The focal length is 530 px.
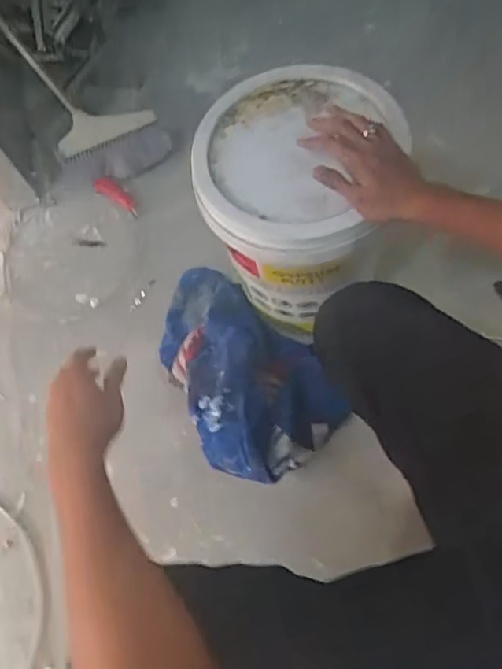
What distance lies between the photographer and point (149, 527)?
2.948 ft

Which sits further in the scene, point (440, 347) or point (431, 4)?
point (431, 4)

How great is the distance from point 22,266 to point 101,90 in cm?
41.2

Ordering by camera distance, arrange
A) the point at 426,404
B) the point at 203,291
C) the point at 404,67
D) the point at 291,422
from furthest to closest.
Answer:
1. the point at 404,67
2. the point at 203,291
3. the point at 291,422
4. the point at 426,404

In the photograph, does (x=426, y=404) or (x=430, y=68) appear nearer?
(x=426, y=404)

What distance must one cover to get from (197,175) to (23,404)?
0.597 meters

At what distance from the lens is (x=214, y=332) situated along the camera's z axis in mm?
910

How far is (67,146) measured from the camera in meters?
1.050

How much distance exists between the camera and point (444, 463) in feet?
1.963

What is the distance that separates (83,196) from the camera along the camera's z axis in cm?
116.7

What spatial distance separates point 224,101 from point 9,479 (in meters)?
0.779

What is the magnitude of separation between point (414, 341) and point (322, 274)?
15.9cm

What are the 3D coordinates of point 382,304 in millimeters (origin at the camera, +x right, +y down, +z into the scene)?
(172, -39, 693)

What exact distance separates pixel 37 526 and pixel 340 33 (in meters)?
1.115

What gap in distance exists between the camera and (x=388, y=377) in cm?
66.9

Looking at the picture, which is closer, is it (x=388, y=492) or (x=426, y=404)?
(x=426, y=404)

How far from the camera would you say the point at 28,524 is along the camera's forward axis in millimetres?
958

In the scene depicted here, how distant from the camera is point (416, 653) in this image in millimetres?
486

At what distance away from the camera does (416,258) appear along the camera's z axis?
0.958 m

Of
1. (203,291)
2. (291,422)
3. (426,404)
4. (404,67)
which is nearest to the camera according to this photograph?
(426,404)

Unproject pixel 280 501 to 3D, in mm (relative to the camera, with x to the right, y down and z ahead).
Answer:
(51, 287, 904)

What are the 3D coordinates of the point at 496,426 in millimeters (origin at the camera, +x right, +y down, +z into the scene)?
(275, 103, 590)

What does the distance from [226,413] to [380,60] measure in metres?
0.813
